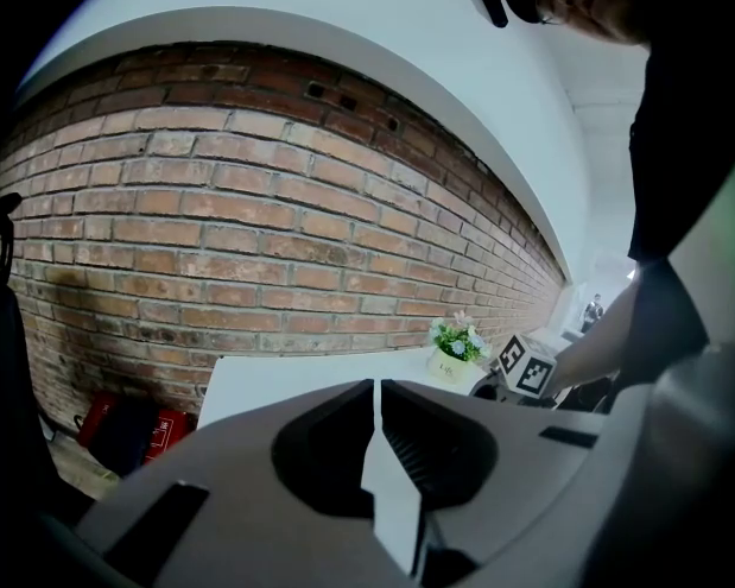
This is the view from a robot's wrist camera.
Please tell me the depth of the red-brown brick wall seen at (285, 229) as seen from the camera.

Approximately 0.344 metres

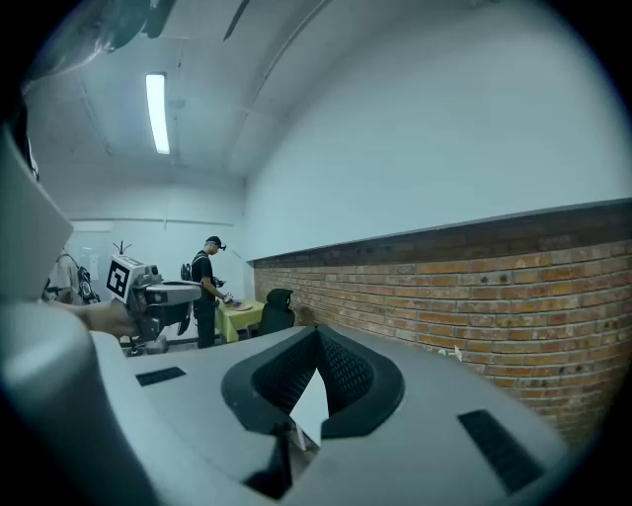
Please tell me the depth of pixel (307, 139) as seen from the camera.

Approximately 1.113 metres

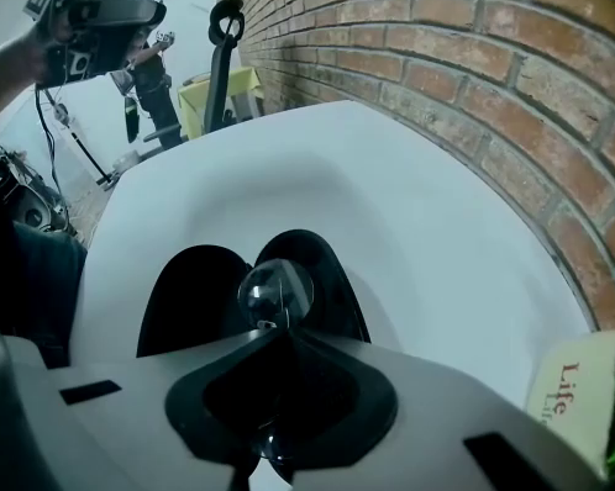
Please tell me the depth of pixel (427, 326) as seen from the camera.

Approximately 0.134 metres

